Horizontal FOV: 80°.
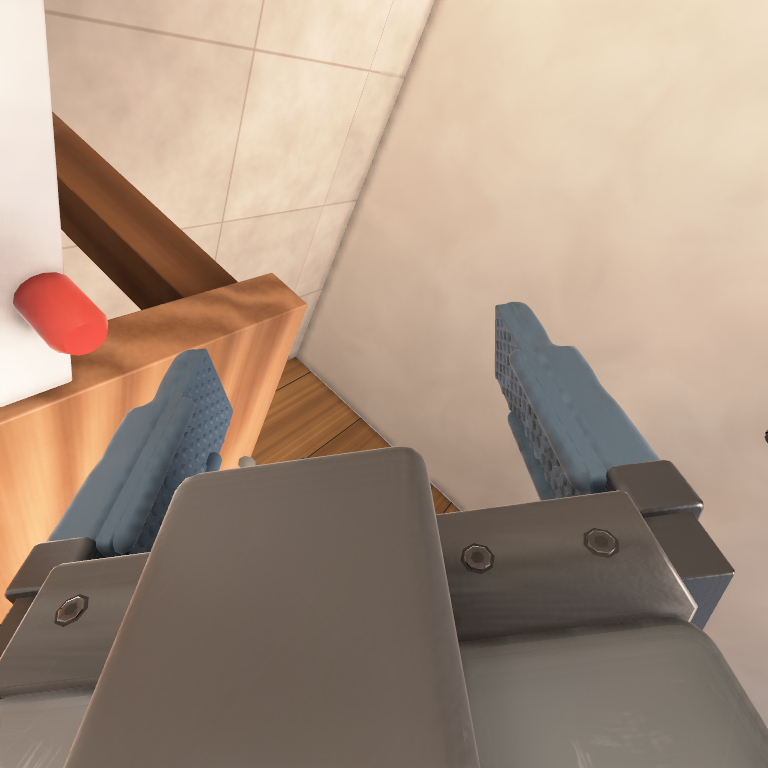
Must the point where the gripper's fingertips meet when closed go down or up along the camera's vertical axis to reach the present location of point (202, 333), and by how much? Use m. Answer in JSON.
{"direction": "up", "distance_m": 0.030}

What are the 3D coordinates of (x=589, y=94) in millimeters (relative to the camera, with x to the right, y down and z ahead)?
(565, -796, 1261)

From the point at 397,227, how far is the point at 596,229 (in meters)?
0.71

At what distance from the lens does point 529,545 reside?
67 mm

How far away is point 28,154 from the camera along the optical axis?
0.589ft

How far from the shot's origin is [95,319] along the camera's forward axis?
0.713 feet

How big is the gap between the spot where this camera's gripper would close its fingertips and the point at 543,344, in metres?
0.06

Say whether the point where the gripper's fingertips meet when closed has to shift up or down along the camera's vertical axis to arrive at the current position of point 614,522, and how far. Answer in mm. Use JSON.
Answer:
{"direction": "down", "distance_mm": 28}

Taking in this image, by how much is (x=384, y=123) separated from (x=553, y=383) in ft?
5.77

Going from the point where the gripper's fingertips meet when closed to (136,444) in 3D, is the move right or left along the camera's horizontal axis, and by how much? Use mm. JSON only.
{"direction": "left", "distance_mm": 52}

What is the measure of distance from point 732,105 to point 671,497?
4.841ft

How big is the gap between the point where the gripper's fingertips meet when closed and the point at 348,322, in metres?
1.97

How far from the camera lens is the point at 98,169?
0.46 meters

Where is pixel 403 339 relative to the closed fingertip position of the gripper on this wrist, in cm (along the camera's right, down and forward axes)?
(9.3, -18.2, 180.1)

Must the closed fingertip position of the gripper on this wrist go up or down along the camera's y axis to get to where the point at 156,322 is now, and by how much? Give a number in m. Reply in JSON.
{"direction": "up", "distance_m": 0.037}

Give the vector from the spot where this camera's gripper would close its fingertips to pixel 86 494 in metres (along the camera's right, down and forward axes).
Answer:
(-0.057, 0.033, -0.056)

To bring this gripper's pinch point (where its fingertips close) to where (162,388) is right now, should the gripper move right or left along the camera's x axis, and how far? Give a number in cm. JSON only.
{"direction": "left", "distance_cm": 5.5}

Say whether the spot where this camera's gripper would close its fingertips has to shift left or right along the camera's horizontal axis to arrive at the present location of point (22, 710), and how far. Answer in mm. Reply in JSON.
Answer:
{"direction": "left", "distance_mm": 36}

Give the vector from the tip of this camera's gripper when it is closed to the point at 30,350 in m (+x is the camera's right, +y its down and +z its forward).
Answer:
(-0.176, -0.010, 0.083)

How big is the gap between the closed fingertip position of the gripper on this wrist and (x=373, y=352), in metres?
1.93
